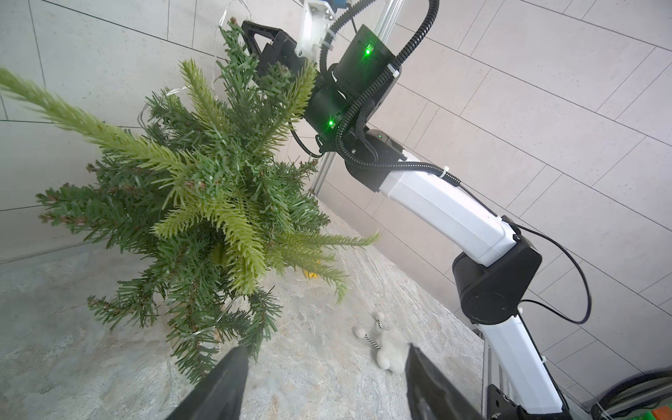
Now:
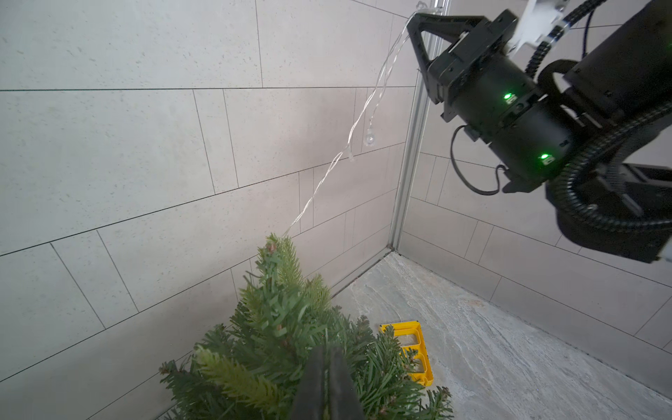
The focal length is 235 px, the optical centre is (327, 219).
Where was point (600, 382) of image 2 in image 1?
[419, 295]
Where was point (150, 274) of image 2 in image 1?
[74, 90]
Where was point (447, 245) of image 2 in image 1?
[355, 198]
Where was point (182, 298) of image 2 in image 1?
hidden
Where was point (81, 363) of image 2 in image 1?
out of view
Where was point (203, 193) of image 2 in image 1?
[154, 35]
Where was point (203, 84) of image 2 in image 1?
out of view
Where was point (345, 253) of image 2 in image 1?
hidden
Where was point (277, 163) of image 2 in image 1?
hidden
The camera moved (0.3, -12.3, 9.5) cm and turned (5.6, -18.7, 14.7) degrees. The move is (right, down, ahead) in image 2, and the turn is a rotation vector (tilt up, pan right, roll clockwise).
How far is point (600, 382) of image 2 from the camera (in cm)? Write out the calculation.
Match in image 1: (419, 295)
Lens distortion: small, but non-square pixels can throw off triangulation
Depth ≈ 45.2 cm
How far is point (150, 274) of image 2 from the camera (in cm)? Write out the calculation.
Match in image 1: (74, 90)
Lens distortion: small, but non-square pixels can throw off triangulation
Depth ≈ 33.2 cm
